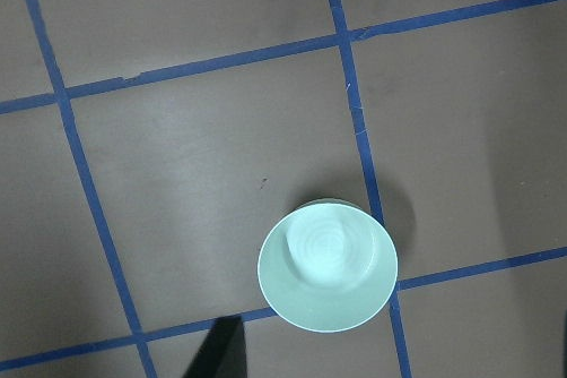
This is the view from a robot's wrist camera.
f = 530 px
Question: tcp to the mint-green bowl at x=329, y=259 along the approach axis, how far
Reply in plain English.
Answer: 12.5 inches or so.

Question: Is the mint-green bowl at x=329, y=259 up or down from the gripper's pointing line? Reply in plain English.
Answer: It's down in the gripper's frame.

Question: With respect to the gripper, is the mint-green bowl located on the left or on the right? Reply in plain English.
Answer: Left, that's it.

